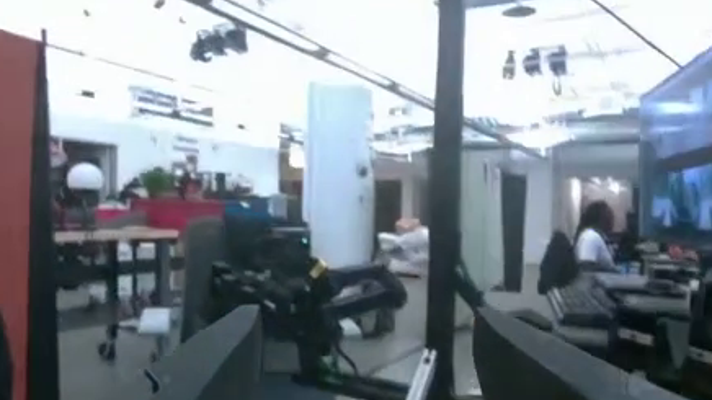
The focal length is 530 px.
How far is the spot at [587, 382] from where the picture was taken, in meters? Reply in plain English. -> I'd say 0.07 meters.
Of the spot at [636, 391] and the spot at [409, 74], which is a longer way from the camera? Reply in plain English. -> The spot at [409, 74] is deeper.
What's the camera's distance to the spot at [386, 64], in meters? Reply in plain English. -> The spot at [386, 64] sits about 4.85 meters away.
Estimate how far from the lens the spot at [293, 235] is. I need it in meters. Reply in plain English. -> Somewhere near 0.88 meters.
Report the depth value at the spot at [263, 172]. I need it in meters. Reply in plain English. -> The spot at [263, 172] sits about 5.08 meters away.
